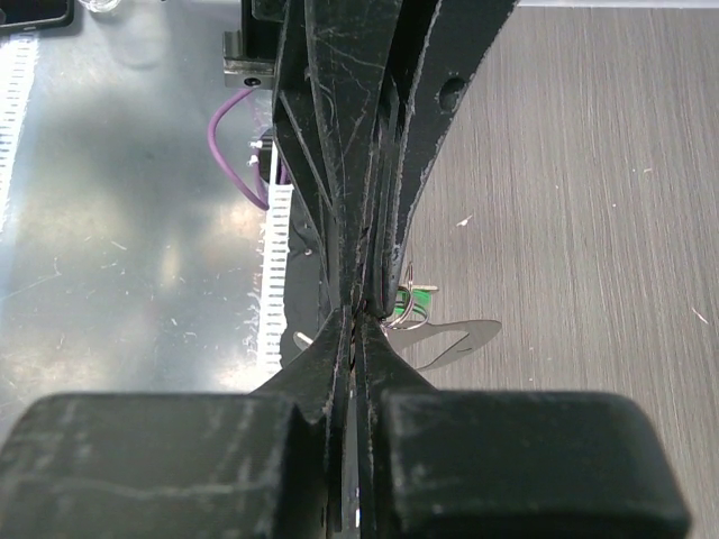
> Order the surface at [653, 266] and the surface at [76, 51] by distance to the camera: which is closest?
The surface at [653, 266].
> Measured from the camera, is the surface at [572, 69] farther than the surface at [378, 104]? Answer yes or no.
Yes.
> How far is the surface at [518, 26] from me, looking through this camera?
594 millimetres.
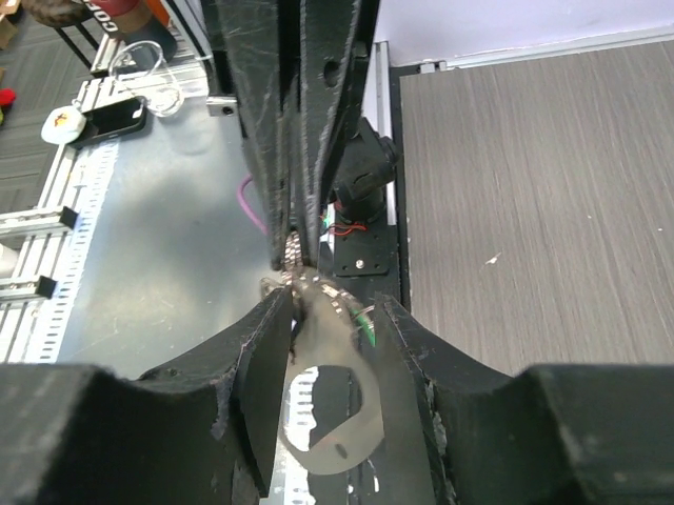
> Order the surface at [97, 346] and the surface at [440, 476] by distance to the camera: which is closest?
The surface at [440, 476].
> Measured from the camera, is the surface at [97, 217] farther than the surface at [172, 350]? Answer yes or no.
Yes.
> How far is the surface at [484, 246] from me, looking through this camera?
497 millimetres.
